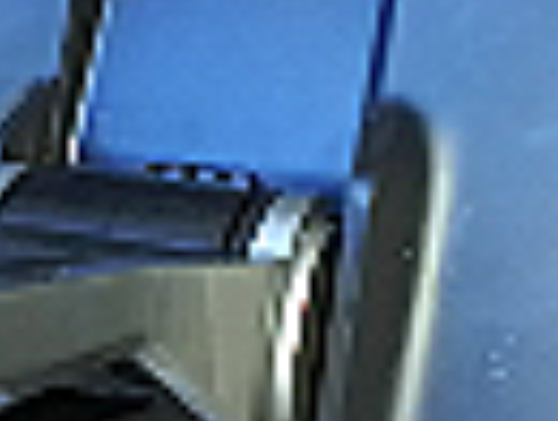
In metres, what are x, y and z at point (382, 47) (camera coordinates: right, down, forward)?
(0.053, -0.088, 0.433)

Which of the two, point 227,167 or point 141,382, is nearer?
point 141,382

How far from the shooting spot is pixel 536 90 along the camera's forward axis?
39.3 cm

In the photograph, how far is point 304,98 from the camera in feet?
1.464

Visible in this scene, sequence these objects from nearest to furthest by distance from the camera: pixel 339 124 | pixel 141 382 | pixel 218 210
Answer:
pixel 141 382, pixel 218 210, pixel 339 124

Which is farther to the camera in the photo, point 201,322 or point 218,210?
point 218,210

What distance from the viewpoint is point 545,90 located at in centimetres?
39.2

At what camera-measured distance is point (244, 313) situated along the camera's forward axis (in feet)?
0.981

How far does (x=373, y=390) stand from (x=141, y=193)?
0.507 feet

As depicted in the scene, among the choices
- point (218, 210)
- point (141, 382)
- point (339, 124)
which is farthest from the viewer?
point (339, 124)

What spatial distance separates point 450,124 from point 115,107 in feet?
0.660

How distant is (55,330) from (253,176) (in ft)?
0.866

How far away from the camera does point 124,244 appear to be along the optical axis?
318 mm

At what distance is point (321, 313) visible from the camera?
358 millimetres

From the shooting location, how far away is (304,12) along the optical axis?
0.455 meters

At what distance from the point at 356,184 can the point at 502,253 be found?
76 millimetres

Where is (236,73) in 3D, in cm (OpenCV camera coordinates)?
(-2.7, -8.2, 45.7)

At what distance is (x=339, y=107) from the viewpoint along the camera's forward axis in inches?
17.38

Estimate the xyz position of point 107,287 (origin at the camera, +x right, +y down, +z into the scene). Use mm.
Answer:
(-49, 22, 208)

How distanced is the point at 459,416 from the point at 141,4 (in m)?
0.306

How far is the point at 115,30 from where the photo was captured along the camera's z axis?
0.480 meters

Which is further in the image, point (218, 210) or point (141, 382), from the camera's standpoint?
point (218, 210)

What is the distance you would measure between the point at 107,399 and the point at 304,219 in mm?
129
